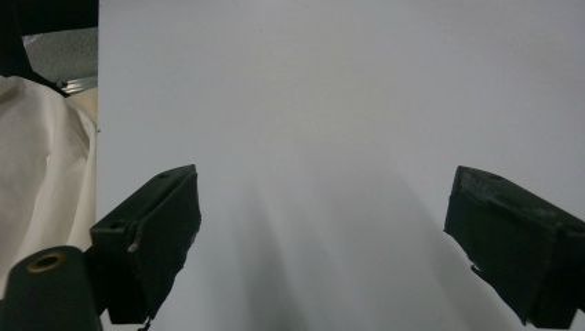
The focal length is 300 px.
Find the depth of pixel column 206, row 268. Depth: 154 mm.
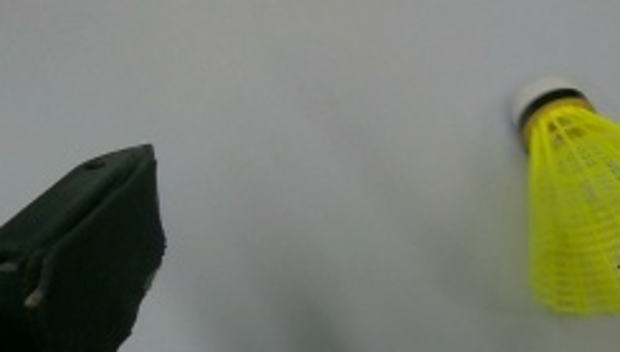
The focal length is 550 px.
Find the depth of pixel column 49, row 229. Depth: 70 mm.
